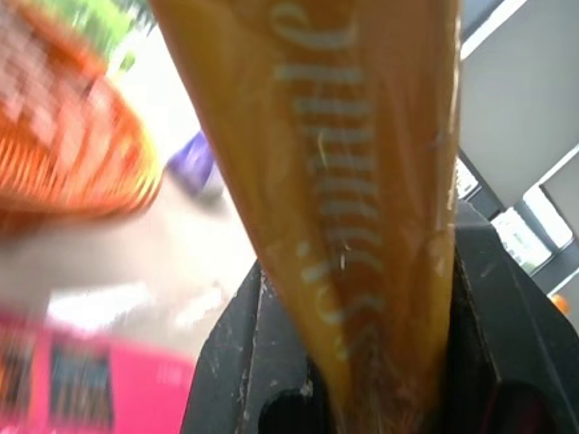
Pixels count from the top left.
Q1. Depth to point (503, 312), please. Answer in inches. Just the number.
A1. 2.4

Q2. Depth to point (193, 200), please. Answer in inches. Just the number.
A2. 19.9

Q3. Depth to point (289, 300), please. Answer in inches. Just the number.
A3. 2.4

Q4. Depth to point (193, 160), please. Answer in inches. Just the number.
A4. 19.9

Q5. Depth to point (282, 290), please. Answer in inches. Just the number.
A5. 2.4

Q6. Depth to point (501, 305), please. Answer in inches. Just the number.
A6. 2.4

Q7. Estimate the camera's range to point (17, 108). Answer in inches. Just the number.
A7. 12.8

